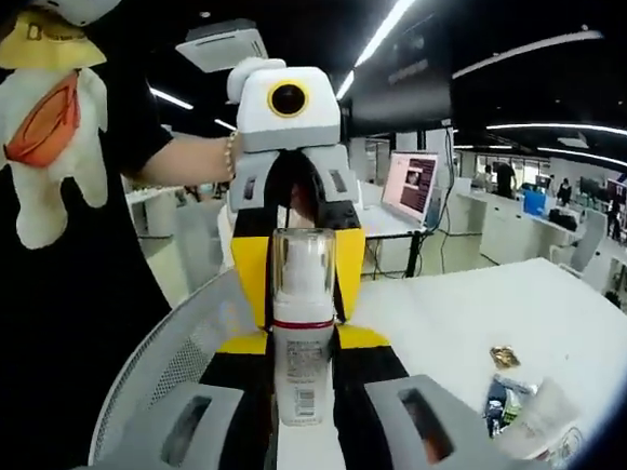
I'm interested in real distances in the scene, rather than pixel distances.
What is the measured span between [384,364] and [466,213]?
395.7 centimetres

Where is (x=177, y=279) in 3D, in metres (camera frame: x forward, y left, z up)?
(2.019, 1.382, -0.464)

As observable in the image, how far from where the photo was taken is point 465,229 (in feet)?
10.518

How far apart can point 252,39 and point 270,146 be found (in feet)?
8.673

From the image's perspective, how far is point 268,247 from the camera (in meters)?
0.117

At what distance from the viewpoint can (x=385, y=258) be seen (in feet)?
7.004

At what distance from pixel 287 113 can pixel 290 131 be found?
0.014m

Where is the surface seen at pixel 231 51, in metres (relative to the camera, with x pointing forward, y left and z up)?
(1.911, 0.933, 2.158)

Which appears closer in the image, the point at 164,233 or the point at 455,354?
the point at 455,354

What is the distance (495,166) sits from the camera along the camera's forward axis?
11.791ft

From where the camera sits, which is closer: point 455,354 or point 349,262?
point 349,262

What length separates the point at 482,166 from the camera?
12.986ft

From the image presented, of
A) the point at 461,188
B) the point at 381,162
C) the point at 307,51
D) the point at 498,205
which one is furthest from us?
the point at 381,162

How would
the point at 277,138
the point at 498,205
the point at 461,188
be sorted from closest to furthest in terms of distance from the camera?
the point at 277,138 → the point at 498,205 → the point at 461,188

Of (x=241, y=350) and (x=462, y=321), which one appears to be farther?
(x=462, y=321)

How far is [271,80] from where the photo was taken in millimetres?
126

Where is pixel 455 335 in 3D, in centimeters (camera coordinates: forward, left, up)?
(38.1, -30.1, -21.3)

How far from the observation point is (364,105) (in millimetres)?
827

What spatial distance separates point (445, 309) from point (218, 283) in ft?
1.652

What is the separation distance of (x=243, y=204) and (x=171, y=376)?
0.207 metres

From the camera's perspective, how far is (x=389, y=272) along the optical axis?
2.126 meters

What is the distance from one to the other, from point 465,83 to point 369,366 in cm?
454.9

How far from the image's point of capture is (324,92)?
0.452 feet
